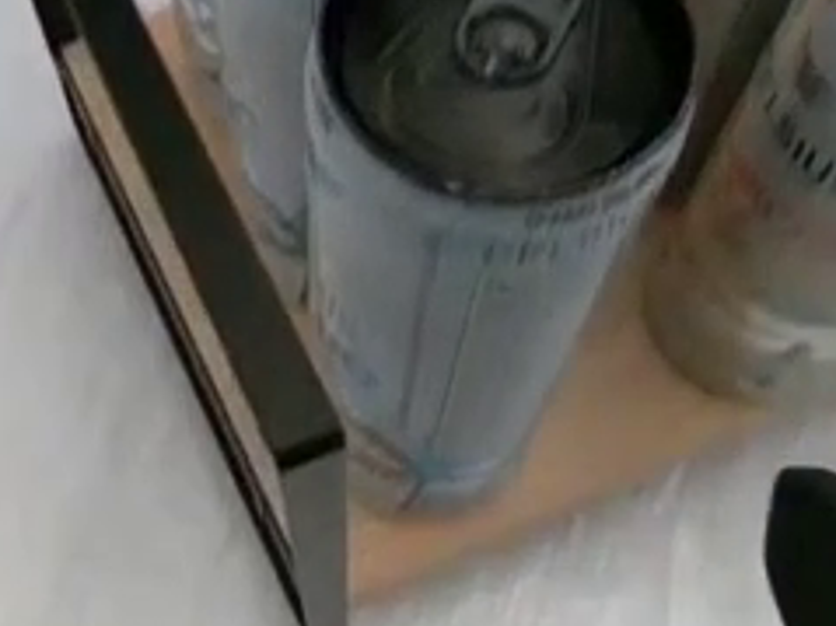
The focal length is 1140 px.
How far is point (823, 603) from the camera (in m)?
0.101
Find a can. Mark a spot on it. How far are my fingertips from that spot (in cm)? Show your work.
Where the fingertips would meet: pixel (371, 553), depth: about 10.9 cm
Can: pixel (508, 40), depth: about 16.4 cm
Ahead = object depth - fingertip depth = 16.4 - 10.9 = 5.5 cm
Right of the fingertips: about 2.5 cm
Down from the fingertips: about -6.5 cm
Distance = sqrt(ahead^2 + right^2 + down^2) = sqrt(5.5^2 + 2.5^2 + (-6.5)^2) = 8.9 cm
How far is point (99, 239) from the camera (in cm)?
38.6
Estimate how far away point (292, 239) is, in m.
0.282
